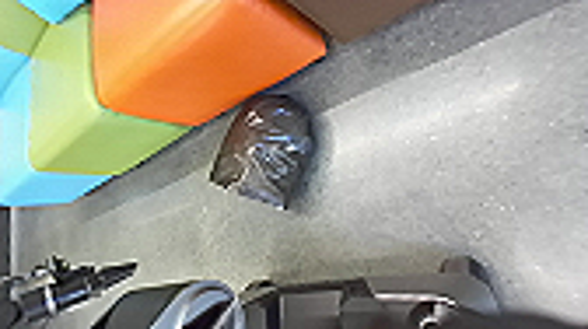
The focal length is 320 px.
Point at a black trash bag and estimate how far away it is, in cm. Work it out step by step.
Location: (264, 155)
Opposite edges: (246, 193), (293, 99)
Size in pixels = sqrt((293 - 246)^2 + (193 - 99)^2) = 105 px
Physical size ≈ 29.5 cm
Depth = focal length * physical size / size in pixels = 320 * 29.5 / 105 = 89.9 cm
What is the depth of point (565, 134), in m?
0.638
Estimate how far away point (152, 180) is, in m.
1.492
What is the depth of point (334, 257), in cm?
90.8
